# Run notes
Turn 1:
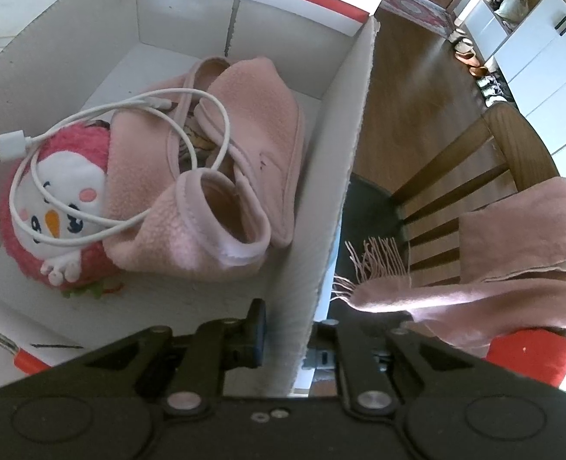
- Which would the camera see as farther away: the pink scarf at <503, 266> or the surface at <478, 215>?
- The surface at <478, 215>.
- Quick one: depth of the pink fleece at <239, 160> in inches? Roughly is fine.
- 7 in.
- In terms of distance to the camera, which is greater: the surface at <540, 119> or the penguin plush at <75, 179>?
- The surface at <540, 119>.
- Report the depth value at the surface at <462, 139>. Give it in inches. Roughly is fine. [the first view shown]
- 19 in.
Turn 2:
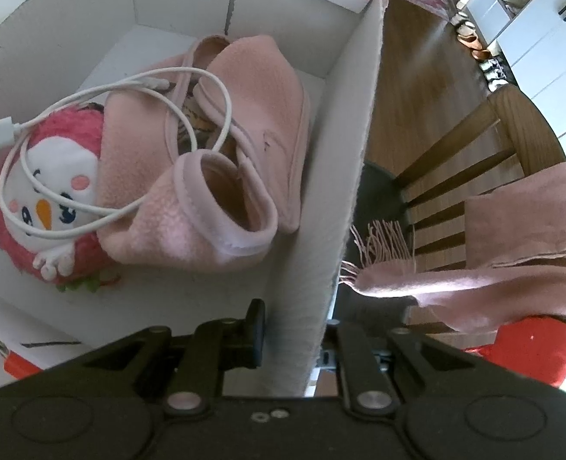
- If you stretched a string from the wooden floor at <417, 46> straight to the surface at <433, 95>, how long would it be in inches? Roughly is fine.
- 17 in.
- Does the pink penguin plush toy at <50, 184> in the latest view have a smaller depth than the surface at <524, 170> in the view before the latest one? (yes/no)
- Yes.
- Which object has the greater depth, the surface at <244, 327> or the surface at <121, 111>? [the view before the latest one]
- The surface at <121, 111>.
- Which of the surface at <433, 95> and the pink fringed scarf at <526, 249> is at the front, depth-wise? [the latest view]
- The pink fringed scarf at <526, 249>.
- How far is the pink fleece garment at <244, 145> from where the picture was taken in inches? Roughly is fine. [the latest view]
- 6 in.
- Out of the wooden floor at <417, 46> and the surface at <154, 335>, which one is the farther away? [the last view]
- The wooden floor at <417, 46>.
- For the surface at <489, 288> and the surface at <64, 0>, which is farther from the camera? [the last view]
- The surface at <489, 288>.
